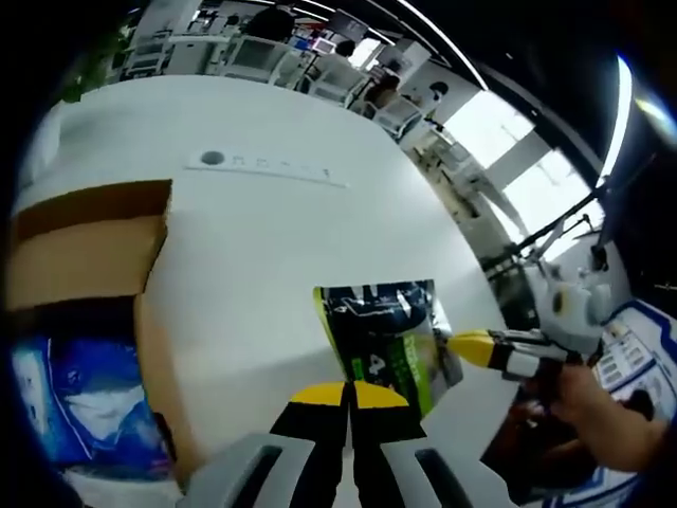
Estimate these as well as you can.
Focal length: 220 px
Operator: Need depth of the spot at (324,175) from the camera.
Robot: The spot at (324,175) sits about 389 mm away.
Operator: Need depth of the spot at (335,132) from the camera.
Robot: The spot at (335,132) sits about 543 mm away.
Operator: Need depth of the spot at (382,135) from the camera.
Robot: The spot at (382,135) sits about 778 mm away.
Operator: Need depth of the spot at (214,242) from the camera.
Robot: The spot at (214,242) sits about 213 mm away.
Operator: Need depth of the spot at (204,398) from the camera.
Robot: The spot at (204,398) sits about 137 mm away.
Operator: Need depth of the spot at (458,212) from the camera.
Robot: The spot at (458,212) sits about 3329 mm away.
